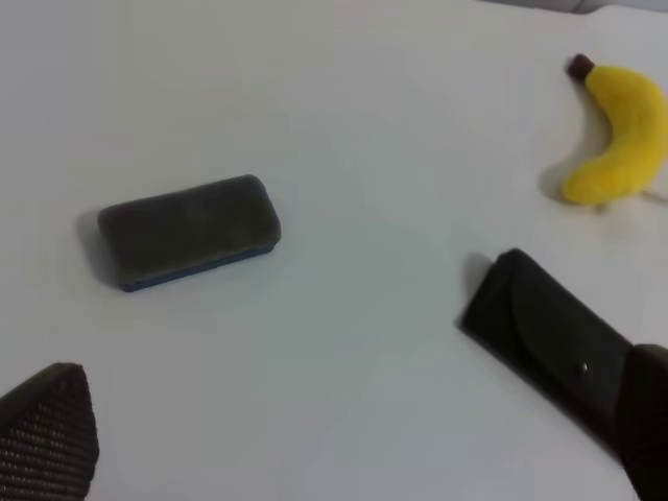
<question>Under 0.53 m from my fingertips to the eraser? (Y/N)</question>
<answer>Y</answer>
